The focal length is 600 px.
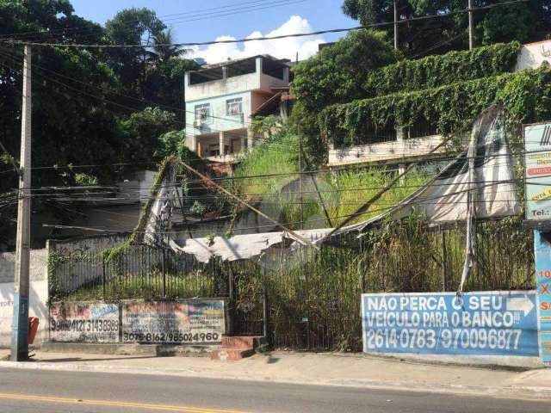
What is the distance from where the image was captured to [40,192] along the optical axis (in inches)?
1081

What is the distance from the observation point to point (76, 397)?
9969 millimetres

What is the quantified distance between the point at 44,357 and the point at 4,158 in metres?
11.6

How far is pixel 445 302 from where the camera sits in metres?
14.0

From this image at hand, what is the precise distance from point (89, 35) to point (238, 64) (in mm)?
16664

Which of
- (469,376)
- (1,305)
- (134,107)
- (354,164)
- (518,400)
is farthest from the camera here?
(134,107)

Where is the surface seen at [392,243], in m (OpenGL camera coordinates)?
(2.93, -0.92, -15.20)

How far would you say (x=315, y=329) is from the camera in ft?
52.5

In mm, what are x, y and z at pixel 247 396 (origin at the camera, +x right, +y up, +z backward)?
(-465, -3156, -10055)

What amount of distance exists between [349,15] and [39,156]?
2769 cm

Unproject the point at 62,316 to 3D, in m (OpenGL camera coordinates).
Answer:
(-6.84, -3.52, -19.42)

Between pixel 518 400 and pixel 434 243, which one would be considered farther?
pixel 434 243

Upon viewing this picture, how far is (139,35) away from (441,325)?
5343cm

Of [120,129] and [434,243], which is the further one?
[120,129]

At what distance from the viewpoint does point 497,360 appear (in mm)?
13094

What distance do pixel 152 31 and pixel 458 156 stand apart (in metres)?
51.5

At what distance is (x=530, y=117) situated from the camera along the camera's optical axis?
27688 millimetres

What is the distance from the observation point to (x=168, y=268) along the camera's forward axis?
59.7 feet

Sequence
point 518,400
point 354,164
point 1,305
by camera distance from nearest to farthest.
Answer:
point 518,400 → point 1,305 → point 354,164

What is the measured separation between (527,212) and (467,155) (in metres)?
2.43

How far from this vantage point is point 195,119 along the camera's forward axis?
2004 inches

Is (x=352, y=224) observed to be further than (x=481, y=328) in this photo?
Yes

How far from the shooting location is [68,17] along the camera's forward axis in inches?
1346
